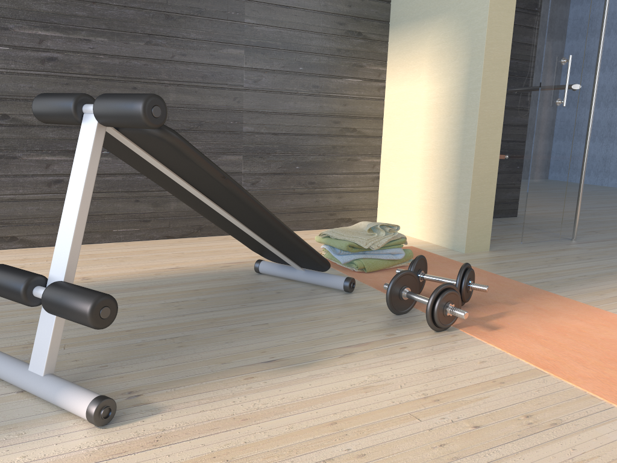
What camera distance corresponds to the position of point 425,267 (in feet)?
7.45

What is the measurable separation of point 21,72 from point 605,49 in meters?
7.80

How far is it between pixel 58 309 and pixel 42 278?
158 millimetres

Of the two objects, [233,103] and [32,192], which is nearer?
[32,192]

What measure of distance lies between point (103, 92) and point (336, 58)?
1.46 meters

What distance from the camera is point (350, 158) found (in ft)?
12.0

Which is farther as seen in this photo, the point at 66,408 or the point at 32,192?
the point at 32,192

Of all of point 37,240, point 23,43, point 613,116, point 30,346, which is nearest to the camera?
point 30,346

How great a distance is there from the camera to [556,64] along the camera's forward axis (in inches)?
126

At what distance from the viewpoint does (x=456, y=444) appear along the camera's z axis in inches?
47.3

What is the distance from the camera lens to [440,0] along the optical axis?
3.16 meters

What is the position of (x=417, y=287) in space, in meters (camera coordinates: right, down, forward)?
(0.42, 0.21, 2.05)

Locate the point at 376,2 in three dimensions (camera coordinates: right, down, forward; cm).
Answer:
(45, -151, 351)

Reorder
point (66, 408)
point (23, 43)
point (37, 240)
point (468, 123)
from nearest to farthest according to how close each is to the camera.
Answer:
1. point (66, 408)
2. point (23, 43)
3. point (37, 240)
4. point (468, 123)

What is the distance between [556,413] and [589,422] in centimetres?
7

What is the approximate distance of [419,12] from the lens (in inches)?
131

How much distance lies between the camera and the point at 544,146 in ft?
10.8

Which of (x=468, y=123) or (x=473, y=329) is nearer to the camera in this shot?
(x=473, y=329)

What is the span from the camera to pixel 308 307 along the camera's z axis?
2.07 meters

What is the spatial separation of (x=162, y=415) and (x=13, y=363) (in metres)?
0.43

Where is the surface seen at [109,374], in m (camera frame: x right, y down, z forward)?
(-0.54, 0.39, 1.46)

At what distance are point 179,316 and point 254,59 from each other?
6.09 ft

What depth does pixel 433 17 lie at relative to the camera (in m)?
3.22
